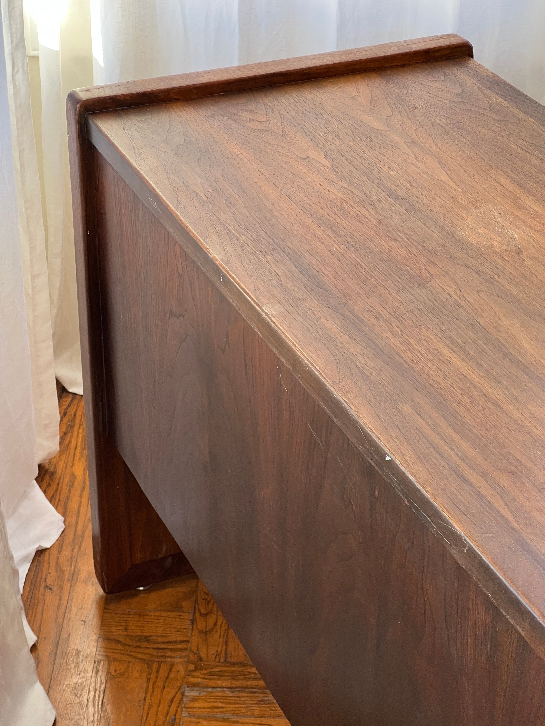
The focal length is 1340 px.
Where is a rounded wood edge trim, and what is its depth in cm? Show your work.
Position in the image: (267, 75)
Edges: (67, 104), (471, 46)
Size in the image = √((471 - 67)² + (104 - 46)²) = 408 px
Physical size ≈ 60.0 cm
Distance from the camera = focal length × physical size / size in the image = 1340 × 60.0 / 408 = 197.1 cm
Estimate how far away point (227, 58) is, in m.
2.434
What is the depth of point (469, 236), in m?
1.672
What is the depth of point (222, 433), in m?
1.774
